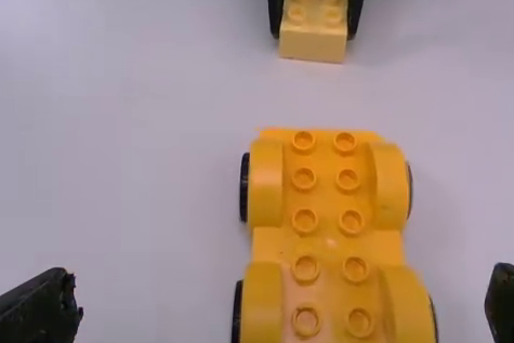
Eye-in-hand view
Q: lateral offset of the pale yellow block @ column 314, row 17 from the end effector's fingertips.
It comes to 1.6 centimeters right.
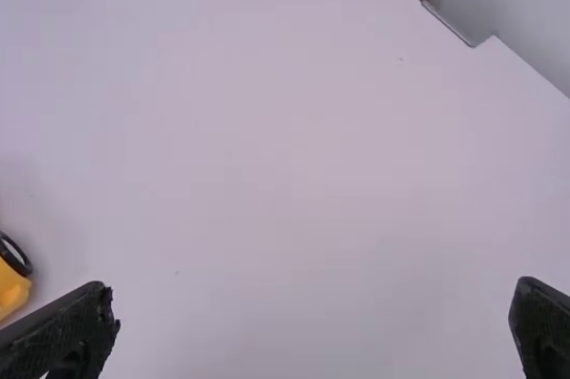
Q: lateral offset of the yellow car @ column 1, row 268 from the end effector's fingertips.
It comes to 14.2 centimeters left.
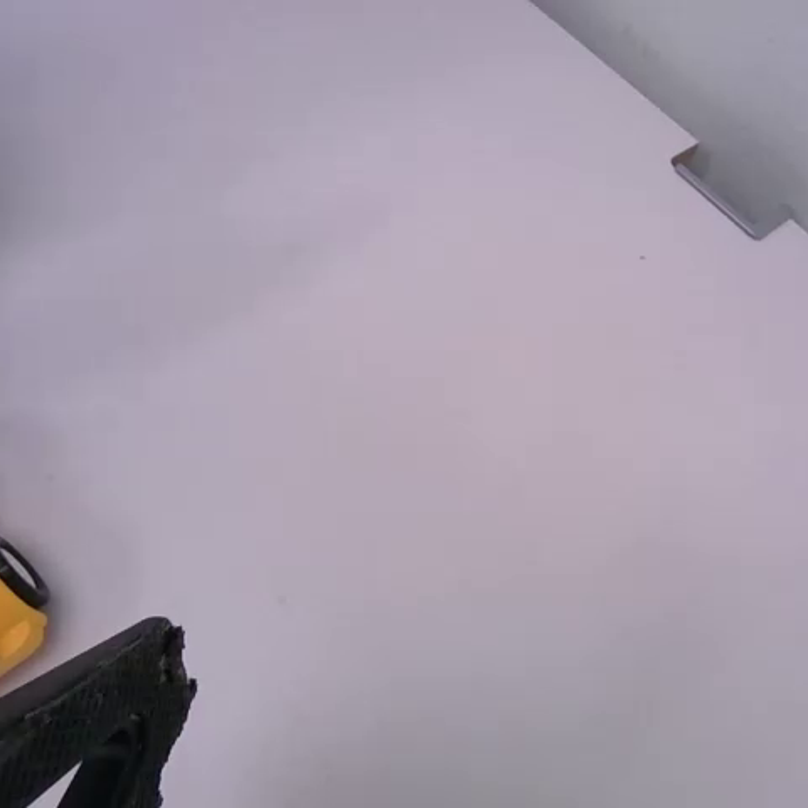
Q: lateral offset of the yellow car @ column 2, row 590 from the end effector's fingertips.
It comes to 14.4 centimeters left.
